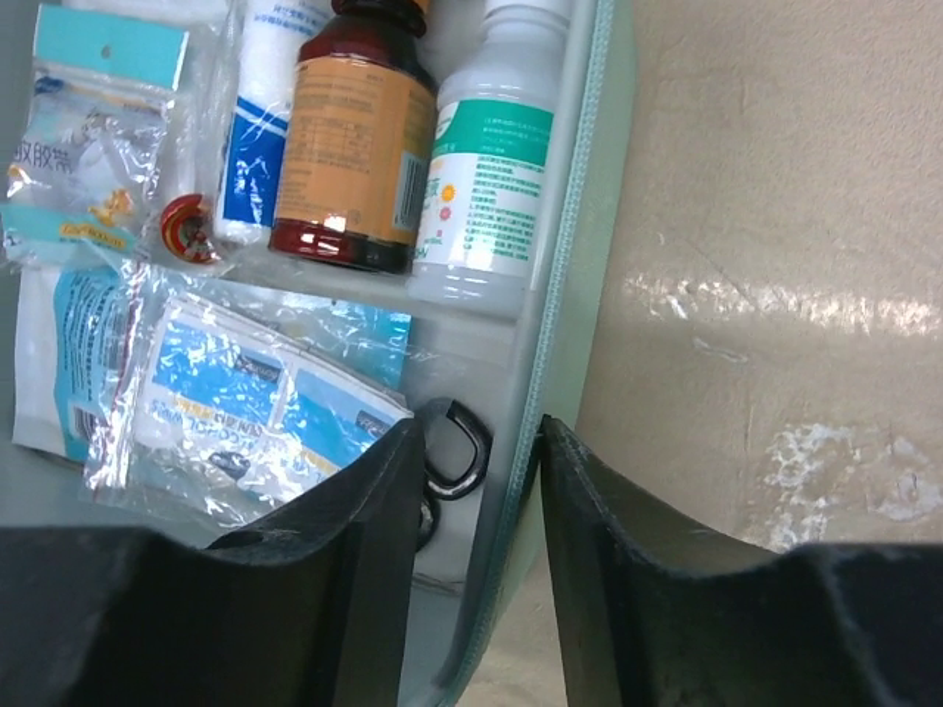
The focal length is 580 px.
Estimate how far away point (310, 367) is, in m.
0.189
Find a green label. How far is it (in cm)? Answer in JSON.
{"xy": [498, 128], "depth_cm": 16.1}
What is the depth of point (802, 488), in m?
0.179
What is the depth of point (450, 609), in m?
0.199
